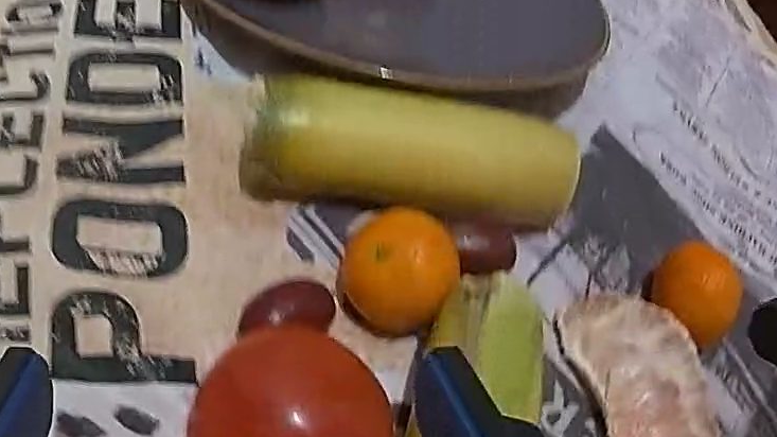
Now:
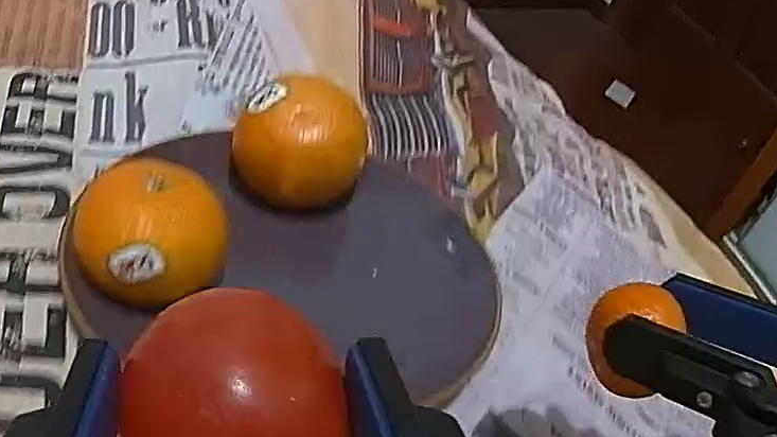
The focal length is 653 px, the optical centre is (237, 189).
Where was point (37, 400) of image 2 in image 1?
[152, 74]
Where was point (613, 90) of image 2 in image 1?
out of view
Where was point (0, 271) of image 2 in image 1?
out of view
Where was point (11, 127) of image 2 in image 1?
out of view
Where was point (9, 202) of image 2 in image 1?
out of view
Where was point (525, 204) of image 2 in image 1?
out of view
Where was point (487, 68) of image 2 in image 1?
out of view
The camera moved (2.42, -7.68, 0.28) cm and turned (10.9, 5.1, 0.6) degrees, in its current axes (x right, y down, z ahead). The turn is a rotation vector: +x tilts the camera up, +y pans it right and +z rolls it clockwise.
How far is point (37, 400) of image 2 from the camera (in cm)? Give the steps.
Match in image 1: (152, 74)
Lens distortion: too large to triangulate
Estimated depth ≈ 23.1 cm
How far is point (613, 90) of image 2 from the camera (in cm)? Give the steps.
Match in image 1: out of view, so can't triangulate
Estimated depth ≈ 169.0 cm
